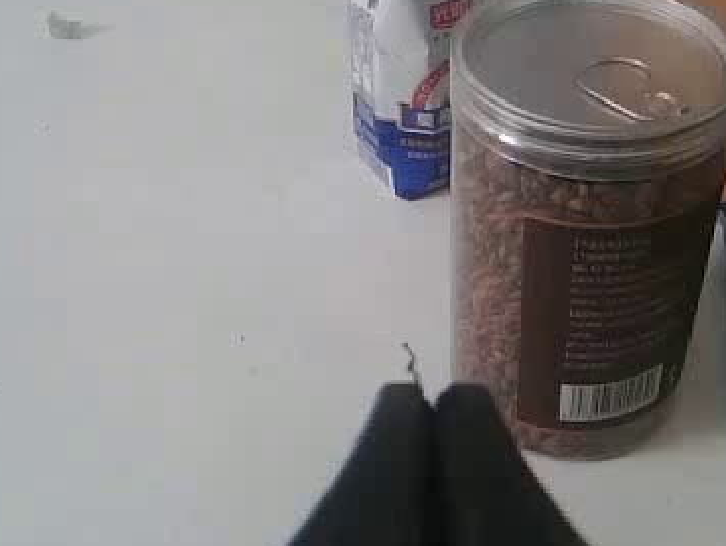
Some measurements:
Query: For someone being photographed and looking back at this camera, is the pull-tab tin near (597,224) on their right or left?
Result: left
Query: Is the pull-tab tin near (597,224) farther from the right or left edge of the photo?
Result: left
